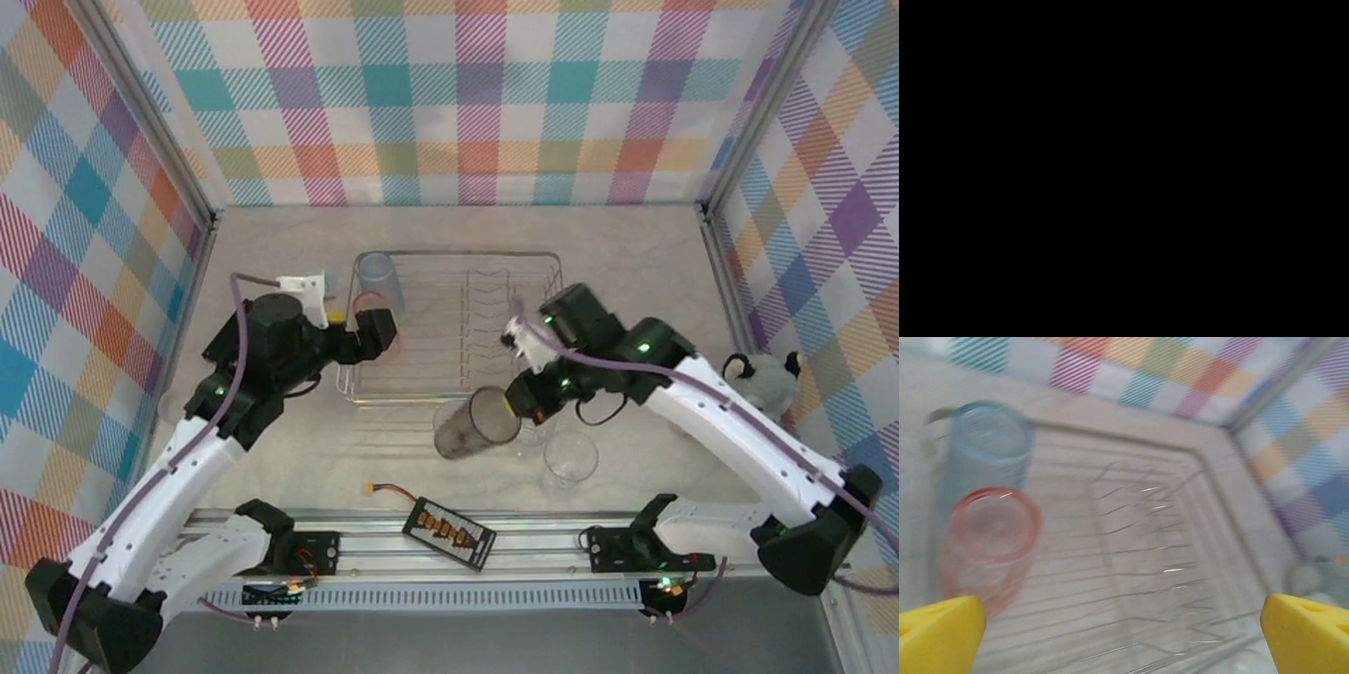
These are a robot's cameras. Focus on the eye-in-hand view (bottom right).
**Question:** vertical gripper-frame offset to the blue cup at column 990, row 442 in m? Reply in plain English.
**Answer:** In the wrist view, the vertical jog that puts the tool tip in line with the blue cup at column 990, row 442 is 0.021 metres up.

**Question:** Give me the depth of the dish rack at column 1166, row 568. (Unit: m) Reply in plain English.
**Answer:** The range from the camera to the dish rack at column 1166, row 568 is 0.457 metres.

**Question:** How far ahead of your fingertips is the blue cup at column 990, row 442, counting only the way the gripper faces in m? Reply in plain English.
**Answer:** The approach-axis offset between the TCP and the blue cup at column 990, row 442 is 0.158 metres.

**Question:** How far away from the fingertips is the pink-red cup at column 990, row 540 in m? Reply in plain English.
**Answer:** The Euclidean distance from the gripper fingertips to the pink-red cup at column 990, row 540 is 0.130 metres.

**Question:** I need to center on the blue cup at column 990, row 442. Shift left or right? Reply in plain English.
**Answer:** To bring the tool in line with the blue cup at column 990, row 442, nudge it left.

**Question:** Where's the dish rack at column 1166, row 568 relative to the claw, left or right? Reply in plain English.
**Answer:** In the photo, the dish rack at column 1166, row 568 is found to the right of the gripper.

